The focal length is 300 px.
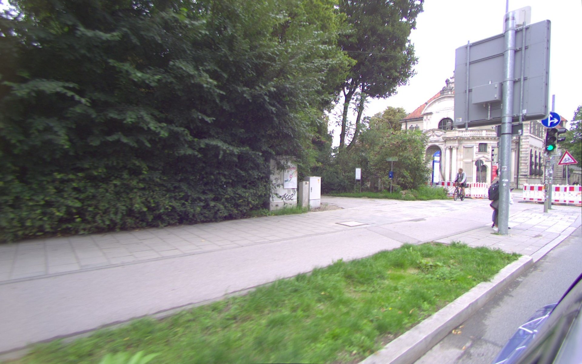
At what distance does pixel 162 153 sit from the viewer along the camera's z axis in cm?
718

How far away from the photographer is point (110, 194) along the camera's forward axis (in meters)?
6.19

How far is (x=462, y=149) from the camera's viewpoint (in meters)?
43.7

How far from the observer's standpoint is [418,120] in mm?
57255

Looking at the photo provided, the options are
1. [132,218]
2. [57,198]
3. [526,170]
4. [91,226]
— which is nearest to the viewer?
[57,198]

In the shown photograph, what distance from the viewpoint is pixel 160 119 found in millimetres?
7120

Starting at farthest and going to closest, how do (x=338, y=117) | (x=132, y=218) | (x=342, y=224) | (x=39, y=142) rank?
(x=338, y=117), (x=342, y=224), (x=132, y=218), (x=39, y=142)

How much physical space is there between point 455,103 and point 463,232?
12.7 ft

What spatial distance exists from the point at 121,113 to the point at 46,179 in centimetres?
181

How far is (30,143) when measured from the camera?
16.8 feet

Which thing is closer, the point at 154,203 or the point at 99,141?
the point at 99,141

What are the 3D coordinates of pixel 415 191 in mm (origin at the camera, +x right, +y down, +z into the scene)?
(7207, 688, 16943)

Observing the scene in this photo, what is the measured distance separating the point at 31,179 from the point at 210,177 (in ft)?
11.6

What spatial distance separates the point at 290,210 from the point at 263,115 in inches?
124

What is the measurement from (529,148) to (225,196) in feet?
172

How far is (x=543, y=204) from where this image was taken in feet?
48.2

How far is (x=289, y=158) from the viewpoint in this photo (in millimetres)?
10110

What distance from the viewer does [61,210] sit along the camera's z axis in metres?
5.79

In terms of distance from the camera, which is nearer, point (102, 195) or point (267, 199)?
point (102, 195)

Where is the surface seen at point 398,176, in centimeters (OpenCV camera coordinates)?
(681, -13, 1845)

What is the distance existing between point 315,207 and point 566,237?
23.4ft

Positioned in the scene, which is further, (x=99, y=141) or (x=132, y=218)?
(x=132, y=218)

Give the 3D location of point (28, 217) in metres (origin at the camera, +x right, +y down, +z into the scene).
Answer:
(-4.65, 0.68, 5.41)
